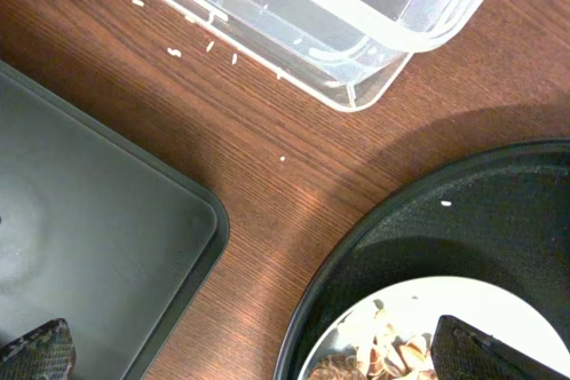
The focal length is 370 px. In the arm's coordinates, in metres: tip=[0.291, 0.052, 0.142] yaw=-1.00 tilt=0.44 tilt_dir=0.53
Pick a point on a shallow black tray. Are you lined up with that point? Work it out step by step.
Shallow black tray: pixel (50, 227)
Where the gripper would land: (249, 253)
Gap right in the image ~ -0.130 m
Gap up in the image ~ 0.016 m
Image right, in the arm's axes = (cos(yaw), sin(yaw)) = (cos(-1.00), sin(-1.00)) = (0.540, -0.841)
Image up, in the arm's axes = (-sin(yaw), cos(yaw)) = (0.841, 0.540)
Move = gap right * image right + gap up * image up = -0.130 * (0.540, -0.841) + 0.016 * (0.841, 0.540) = (-0.057, 0.118) m
Goal = tip + move = (0.291, 0.052) + (-0.057, 0.118) = (0.234, 0.170) m
Distance to move = sqrt((-0.057)**2 + 0.118**2) = 0.131 m
Lined up (within 0.02 m)? 0.131 >= 0.02, so no
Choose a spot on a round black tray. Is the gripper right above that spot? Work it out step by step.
Round black tray: pixel (531, 216)
Where the gripper would land: (249, 253)
Gap right in the image ~ 0.190 m
Gap up in the image ~ 0.027 m
Image right, in the arm's axes = (cos(yaw), sin(yaw)) = (cos(-1.00), sin(-1.00)) = (0.540, -0.841)
Image up, in the arm's axes = (-sin(yaw), cos(yaw)) = (0.841, 0.540)
Move = gap right * image right + gap up * image up = 0.190 * (0.540, -0.841) + 0.027 * (0.841, 0.540) = (0.125, -0.145) m
Goal = tip + move = (0.291, 0.052) + (0.125, -0.145) = (0.416, -0.093) m
Distance to move = sqrt(0.125**2 + (-0.145)**2) = 0.191 m
Lined up (within 0.02 m)? 0.191 >= 0.02, so no
